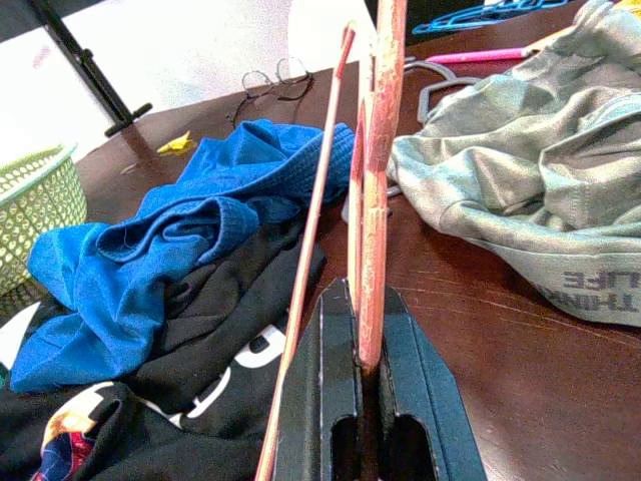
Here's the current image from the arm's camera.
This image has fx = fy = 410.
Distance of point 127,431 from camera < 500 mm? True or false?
True.

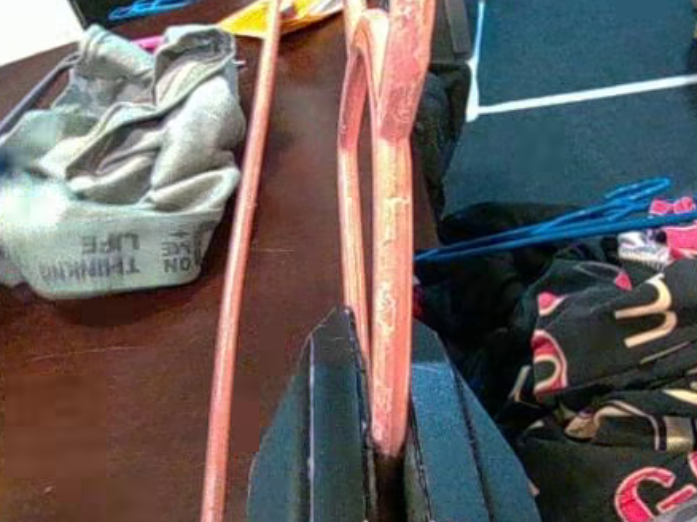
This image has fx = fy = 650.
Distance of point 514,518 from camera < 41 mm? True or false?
False.

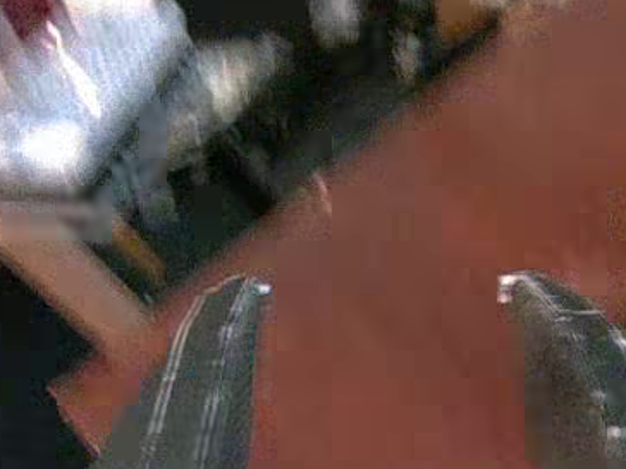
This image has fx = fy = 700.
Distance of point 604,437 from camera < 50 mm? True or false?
False.

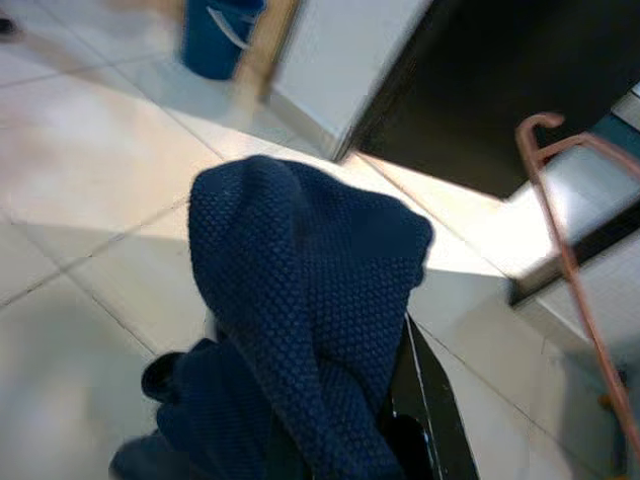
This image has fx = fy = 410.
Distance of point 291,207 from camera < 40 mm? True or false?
False.

